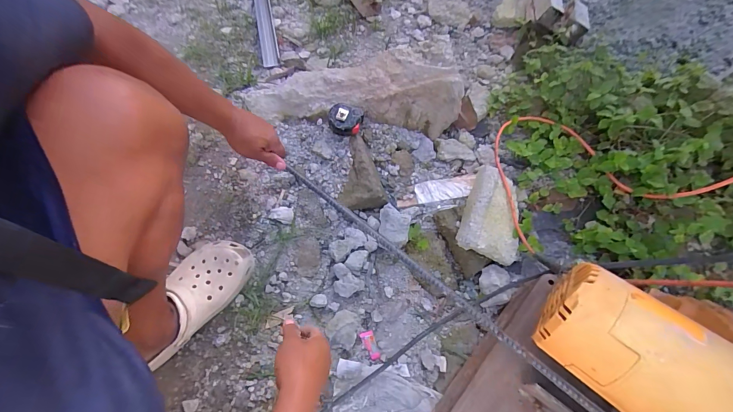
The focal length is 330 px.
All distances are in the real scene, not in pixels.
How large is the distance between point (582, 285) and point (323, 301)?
1.534 feet

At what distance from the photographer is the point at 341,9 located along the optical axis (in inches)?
41.89

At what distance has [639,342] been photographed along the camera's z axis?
0.267 meters

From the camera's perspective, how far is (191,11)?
1040 mm

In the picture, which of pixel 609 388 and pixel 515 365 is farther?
pixel 515 365

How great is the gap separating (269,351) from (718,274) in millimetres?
854

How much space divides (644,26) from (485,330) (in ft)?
3.676

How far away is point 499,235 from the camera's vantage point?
0.667 metres

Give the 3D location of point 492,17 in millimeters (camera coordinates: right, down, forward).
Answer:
(383, -575, 1008)

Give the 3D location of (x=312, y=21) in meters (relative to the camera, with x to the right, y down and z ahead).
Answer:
(-0.173, -0.584, 1.043)

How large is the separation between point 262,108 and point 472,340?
0.715 m

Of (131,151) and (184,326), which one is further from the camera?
(184,326)

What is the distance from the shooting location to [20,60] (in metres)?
0.278

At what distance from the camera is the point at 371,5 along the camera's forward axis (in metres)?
1.009

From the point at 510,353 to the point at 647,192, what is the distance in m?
0.404

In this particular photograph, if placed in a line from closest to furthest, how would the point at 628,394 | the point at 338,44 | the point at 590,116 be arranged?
the point at 628,394, the point at 590,116, the point at 338,44

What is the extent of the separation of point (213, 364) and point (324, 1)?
1.082m

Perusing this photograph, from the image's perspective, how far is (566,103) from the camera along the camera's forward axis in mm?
778

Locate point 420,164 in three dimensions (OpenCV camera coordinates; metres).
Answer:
(0.131, -0.102, 0.809)

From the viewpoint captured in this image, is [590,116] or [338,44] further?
[338,44]

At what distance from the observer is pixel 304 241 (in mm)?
708

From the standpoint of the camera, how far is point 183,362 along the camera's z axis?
0.594m

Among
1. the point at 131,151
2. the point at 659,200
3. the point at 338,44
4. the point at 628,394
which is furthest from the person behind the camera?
the point at 338,44
